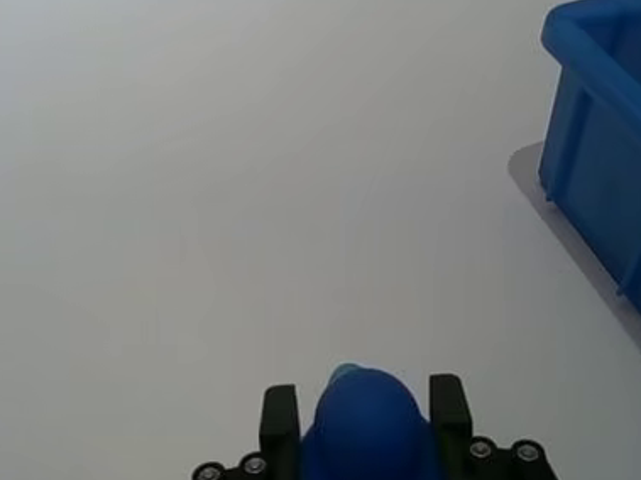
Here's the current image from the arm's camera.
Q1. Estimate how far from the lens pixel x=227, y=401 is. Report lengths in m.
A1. about 0.206 meters

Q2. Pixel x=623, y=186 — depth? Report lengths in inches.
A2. about 8.0 inches

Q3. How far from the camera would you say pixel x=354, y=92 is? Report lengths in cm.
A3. about 29.4 centimeters

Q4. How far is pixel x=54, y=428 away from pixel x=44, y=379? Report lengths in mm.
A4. about 17 millimeters

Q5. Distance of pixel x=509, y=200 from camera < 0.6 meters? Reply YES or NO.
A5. YES

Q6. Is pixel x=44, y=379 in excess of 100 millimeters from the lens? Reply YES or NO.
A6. YES

